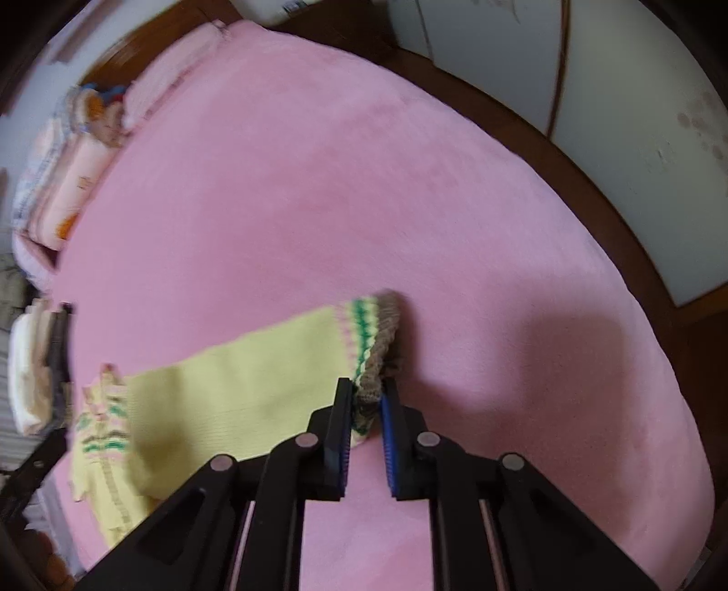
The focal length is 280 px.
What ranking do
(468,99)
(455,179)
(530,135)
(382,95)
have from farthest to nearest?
(468,99) → (530,135) → (382,95) → (455,179)

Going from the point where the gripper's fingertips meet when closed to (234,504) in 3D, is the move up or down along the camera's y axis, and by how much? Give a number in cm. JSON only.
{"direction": "down", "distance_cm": 1.8}

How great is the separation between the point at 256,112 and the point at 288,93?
40mm

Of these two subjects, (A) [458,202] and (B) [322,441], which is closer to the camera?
(B) [322,441]

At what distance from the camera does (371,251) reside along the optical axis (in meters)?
0.132

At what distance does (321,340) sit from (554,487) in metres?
0.112

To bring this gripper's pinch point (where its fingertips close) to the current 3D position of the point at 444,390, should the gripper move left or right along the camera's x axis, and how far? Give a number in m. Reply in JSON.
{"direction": "right", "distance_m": 0.033}

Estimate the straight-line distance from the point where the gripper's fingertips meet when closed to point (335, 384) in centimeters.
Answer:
1.6

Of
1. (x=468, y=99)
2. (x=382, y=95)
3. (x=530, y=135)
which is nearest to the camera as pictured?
(x=382, y=95)

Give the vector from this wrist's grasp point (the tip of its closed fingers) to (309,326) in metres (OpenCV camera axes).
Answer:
(-0.029, -0.029, 0.003)

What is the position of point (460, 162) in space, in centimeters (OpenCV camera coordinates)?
(5.1, -8.1, 13.0)

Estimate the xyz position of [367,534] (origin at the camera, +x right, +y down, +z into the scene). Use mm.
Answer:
(1, 101, 97)

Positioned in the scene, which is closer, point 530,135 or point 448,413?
point 448,413

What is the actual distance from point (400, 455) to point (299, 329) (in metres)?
0.081

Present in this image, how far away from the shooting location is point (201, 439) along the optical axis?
0.138 metres

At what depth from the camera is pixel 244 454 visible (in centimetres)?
12.8

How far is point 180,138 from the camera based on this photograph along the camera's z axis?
303mm

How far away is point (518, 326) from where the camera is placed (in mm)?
112

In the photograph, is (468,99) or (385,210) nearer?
(385,210)

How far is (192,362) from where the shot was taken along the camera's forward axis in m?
0.155

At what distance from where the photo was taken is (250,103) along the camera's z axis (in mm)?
240

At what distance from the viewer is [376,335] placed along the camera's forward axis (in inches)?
4.69

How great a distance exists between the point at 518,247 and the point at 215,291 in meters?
0.178

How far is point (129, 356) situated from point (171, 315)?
0.301 ft

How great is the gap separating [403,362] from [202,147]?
1.099ft

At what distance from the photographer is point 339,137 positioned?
0.162 m

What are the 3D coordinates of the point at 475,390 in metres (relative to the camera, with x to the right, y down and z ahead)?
(0.048, 0.034, 0.112)
